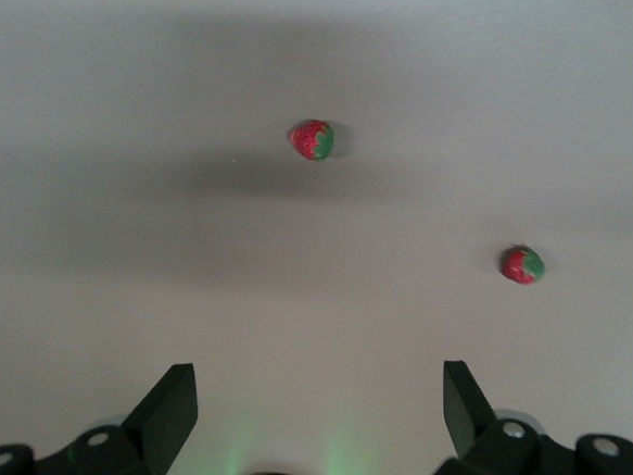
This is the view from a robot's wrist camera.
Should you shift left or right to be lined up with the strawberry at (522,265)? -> Right
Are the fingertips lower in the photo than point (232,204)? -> Yes
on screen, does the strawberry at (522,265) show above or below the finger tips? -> Above
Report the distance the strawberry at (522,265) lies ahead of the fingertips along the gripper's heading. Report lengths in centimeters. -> 21.2 cm
